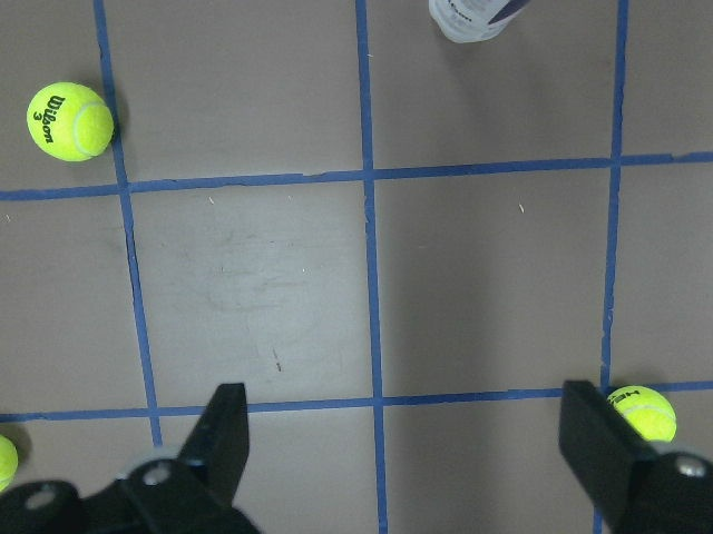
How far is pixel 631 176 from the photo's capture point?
507mm

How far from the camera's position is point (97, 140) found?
462mm

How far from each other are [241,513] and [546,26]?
1.672 feet

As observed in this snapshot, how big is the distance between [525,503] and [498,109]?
0.426 metres

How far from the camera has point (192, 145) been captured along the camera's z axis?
0.500 m

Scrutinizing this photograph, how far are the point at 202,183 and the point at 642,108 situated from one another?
16.83 inches

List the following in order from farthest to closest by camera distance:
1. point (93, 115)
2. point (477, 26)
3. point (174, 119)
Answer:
point (174, 119) → point (93, 115) → point (477, 26)

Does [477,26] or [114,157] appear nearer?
[477,26]

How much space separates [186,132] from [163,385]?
0.863 feet

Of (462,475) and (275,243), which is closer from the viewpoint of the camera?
(275,243)

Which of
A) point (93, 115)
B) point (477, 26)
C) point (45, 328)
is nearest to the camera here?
point (477, 26)

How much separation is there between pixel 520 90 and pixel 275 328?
0.335m

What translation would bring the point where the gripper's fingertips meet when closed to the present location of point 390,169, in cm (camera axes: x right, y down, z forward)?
(1.3, -13.1, 34.6)

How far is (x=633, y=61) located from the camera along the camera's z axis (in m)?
0.485

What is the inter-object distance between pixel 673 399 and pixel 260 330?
1.459 feet

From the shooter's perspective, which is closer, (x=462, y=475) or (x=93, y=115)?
(x=93, y=115)

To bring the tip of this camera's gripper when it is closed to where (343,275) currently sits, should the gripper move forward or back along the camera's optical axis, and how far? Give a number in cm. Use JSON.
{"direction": "forward", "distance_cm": 36.8}

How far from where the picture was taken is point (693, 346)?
21.40 inches

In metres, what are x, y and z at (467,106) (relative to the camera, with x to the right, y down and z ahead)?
(0.096, -0.151, 0.493)

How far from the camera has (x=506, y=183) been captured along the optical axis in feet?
1.668

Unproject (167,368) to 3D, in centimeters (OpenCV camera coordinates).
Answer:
(-20.8, 10.9, 54.7)

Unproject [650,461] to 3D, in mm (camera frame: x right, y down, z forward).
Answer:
(58, 40, 107)

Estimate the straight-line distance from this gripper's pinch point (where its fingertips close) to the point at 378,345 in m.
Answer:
0.386

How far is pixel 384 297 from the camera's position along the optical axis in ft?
1.745

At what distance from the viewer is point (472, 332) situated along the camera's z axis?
54.0 centimetres

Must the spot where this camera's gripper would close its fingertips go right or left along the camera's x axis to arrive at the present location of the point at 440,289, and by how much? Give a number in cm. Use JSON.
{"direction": "right", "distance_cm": 6.5}

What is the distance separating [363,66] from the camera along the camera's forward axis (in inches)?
19.13
